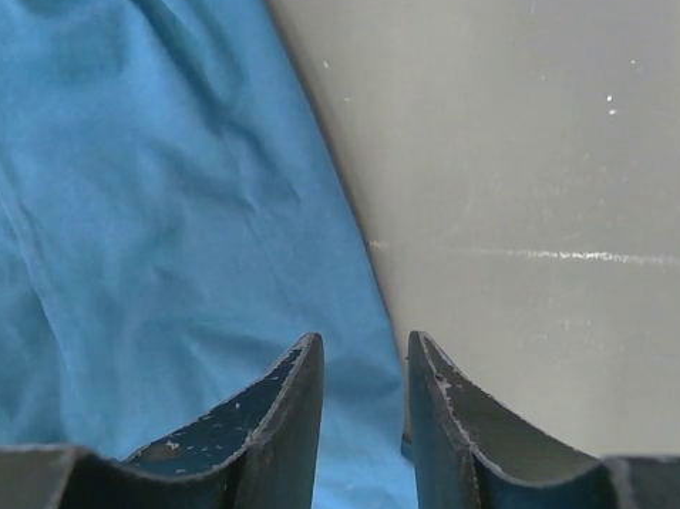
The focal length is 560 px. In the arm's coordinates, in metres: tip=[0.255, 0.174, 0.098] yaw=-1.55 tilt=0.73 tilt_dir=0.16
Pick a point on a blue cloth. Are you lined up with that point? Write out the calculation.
Blue cloth: pixel (140, 226)
Spot straight below the gripper: (392, 286)
Offset right in the image ≈ -0.104 m
Offset up in the image ≈ 0.024 m
Image right, in the arm's axes = (cos(yaw), sin(yaw)) = (cos(-1.55), sin(-1.55)) = (0.021, -1.000)
Image up, in the arm's axes = (-sin(yaw), cos(yaw)) = (1.000, 0.021)
Move = offset right * image right + offset up * image up = -0.104 * (0.021, -1.000) + 0.024 * (1.000, 0.021) = (0.022, 0.105) m
Target = tip + move = (0.255, 0.174) + (0.022, 0.105) = (0.277, 0.279) m
Distance to move = sqrt(0.022^2 + 0.105^2) = 0.107 m
Lined up (within 0.02 m)? 0.107 >= 0.02, so no
